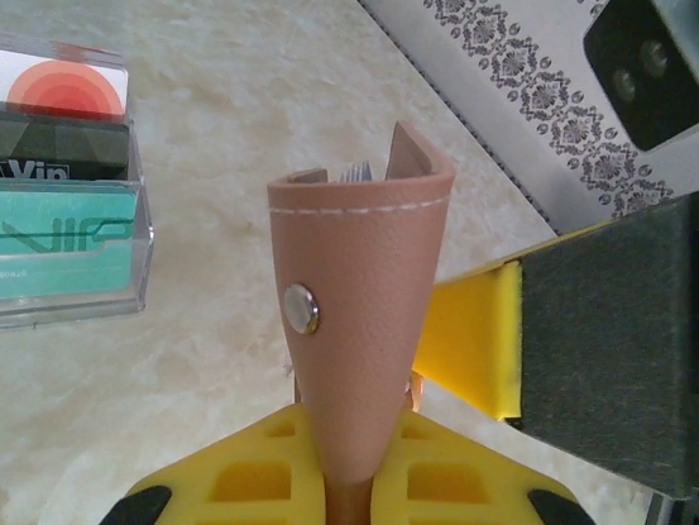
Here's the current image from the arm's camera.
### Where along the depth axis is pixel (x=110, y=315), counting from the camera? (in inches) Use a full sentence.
Measured from the camera, pixel (x=110, y=315) is 10.5 in away.

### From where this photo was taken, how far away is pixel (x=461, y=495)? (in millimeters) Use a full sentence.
Measured from the camera, pixel (x=461, y=495) is 69 mm away.

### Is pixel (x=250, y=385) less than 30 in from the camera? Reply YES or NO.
YES.

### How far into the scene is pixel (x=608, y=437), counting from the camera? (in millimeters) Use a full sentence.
Relative to the camera, pixel (x=608, y=437) sits at a depth of 101 mm.

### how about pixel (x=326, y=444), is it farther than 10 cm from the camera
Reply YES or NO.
NO.

